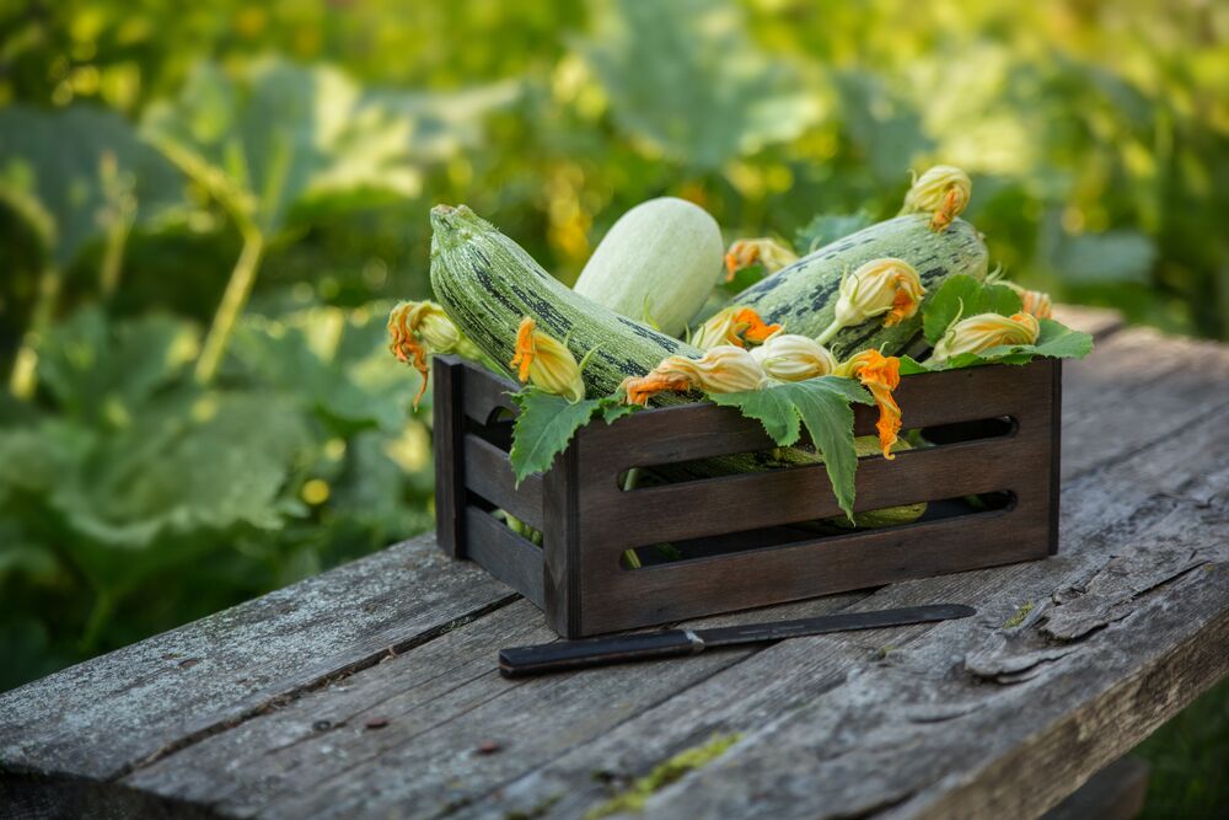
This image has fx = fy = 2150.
Measure longest side of the striped zucchini seen at column 561, row 312. 0.235 m.
the striped zucchini seen at column 561, row 312 how wide 0.056 m.
Give me a length estimate for the knife. 0.246 m.
What does the wood plank seen at column 747, row 435 measure across? 0.046 m.
Along whichever side is longest, how long is the wooden crate? 0.341 m.
